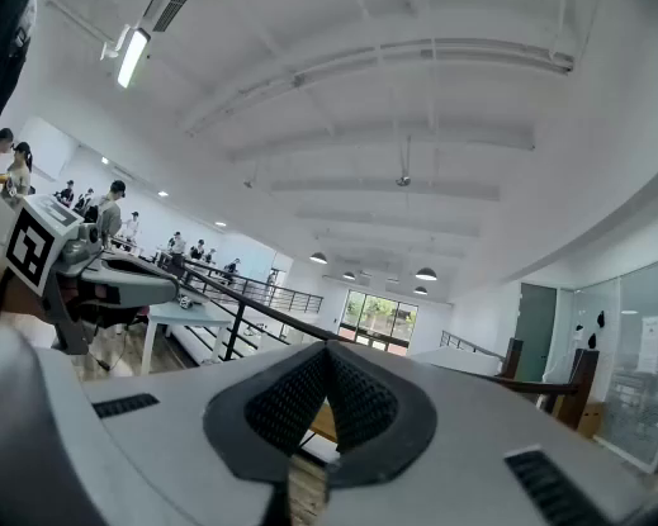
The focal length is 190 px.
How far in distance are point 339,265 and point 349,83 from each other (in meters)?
6.065

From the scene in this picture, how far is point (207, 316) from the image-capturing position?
180.0 cm

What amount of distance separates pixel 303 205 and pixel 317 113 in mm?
3705

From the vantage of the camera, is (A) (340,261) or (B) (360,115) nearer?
(B) (360,115)

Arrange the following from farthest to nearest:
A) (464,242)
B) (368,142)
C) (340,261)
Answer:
1. (340,261)
2. (464,242)
3. (368,142)

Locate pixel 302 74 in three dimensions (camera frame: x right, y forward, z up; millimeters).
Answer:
(-317, 1690, 2292)

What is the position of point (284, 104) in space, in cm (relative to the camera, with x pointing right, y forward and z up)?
(-70.0, 240.8, 250.1)

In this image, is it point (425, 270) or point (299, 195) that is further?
point (299, 195)

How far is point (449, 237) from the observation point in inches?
194.83

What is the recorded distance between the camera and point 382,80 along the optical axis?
1690 millimetres

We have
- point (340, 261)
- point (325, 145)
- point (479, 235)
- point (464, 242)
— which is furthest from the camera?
point (340, 261)

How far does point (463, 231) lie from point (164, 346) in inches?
261.11

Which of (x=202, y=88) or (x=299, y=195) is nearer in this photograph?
(x=202, y=88)

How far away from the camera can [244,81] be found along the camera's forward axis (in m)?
1.839

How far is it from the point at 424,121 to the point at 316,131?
70.41 inches

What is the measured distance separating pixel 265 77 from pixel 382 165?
251.0 cm

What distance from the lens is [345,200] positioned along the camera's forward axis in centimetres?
514.7

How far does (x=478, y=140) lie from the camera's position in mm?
1867

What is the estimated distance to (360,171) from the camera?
3.762 meters

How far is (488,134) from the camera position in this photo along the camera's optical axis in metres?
1.777

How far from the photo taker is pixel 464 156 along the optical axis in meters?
2.434

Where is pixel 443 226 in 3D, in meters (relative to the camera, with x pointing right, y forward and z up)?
(3.107, 4.698, 0.960)

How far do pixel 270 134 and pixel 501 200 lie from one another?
4756mm
